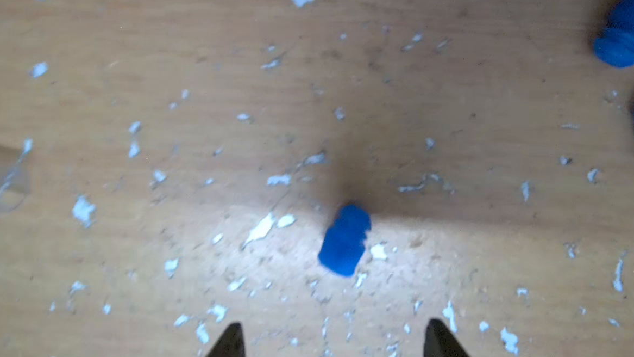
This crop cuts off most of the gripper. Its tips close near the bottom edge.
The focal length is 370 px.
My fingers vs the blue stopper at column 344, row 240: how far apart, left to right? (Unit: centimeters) 0.5 centimeters right
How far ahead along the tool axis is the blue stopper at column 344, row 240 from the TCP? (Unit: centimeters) 3.7 centimeters
